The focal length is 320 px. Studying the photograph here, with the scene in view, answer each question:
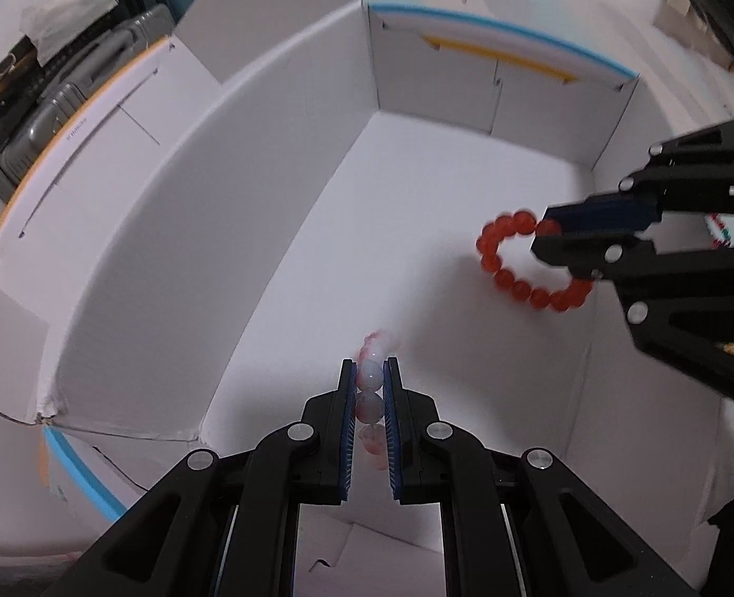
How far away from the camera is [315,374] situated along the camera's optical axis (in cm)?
18.7

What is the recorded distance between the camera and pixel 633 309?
0.244 ft

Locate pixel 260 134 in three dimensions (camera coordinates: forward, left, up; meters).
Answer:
(0.155, 0.059, 0.090)

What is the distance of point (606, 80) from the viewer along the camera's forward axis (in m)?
0.150

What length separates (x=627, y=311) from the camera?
3.03 inches

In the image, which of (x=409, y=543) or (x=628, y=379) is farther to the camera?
(x=409, y=543)

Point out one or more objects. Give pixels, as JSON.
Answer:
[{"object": "pale pink bead bracelet", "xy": [371, 375]}]

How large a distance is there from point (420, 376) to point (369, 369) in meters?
0.075

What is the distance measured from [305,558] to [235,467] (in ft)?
0.210

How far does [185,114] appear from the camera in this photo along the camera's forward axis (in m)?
0.286

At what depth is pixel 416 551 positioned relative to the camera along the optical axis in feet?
0.445

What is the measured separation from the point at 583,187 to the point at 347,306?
229mm

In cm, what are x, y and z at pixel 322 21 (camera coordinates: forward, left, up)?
(16.1, 3.1, 19.1)

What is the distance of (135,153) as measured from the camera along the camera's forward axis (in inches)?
9.88

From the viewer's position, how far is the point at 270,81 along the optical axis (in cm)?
14.3

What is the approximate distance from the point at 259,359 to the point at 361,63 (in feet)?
0.795

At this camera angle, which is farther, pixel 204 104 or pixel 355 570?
pixel 204 104
